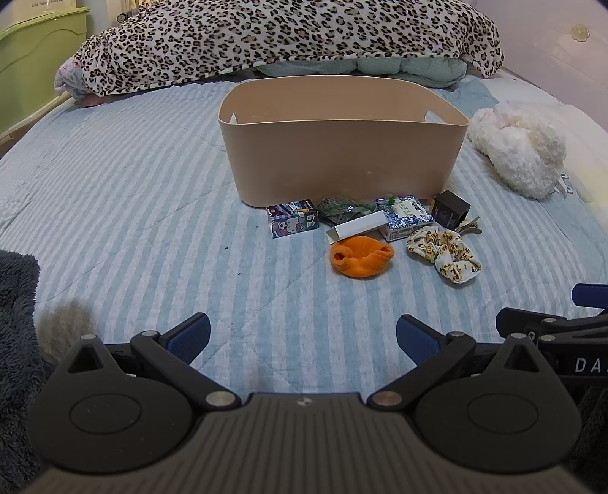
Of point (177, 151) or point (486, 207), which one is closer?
point (486, 207)

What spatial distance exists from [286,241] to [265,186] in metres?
0.066

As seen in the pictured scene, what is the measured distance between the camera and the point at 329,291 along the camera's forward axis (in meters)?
0.258

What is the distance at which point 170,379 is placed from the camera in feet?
0.215

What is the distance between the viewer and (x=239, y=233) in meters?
0.302

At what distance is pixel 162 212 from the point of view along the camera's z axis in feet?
1.066

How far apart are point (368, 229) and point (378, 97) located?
267 mm

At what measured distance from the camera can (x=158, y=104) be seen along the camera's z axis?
605mm

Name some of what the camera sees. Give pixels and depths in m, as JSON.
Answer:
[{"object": "green packet", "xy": [342, 207], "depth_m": 0.280}, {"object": "white slim box", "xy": [357, 226], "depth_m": 0.274}, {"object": "blue patterned box", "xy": [409, 217], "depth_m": 0.294}, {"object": "cartoon box", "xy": [293, 219], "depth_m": 0.289}, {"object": "beige bin", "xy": [342, 160], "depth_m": 0.279}, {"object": "striped blue bedcover", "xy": [125, 190], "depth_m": 0.358}]

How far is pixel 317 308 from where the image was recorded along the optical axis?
247 mm

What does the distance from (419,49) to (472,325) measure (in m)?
0.776

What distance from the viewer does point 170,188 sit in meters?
0.357

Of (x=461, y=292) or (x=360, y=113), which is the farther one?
(x=360, y=113)

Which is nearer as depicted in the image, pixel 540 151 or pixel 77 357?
pixel 77 357

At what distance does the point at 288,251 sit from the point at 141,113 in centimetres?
58.7

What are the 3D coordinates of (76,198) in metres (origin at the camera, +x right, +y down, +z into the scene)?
(-0.374, -0.082, 0.348)

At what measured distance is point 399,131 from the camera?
254 millimetres

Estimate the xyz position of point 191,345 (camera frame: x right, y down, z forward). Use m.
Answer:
(-0.051, 0.044, 0.116)
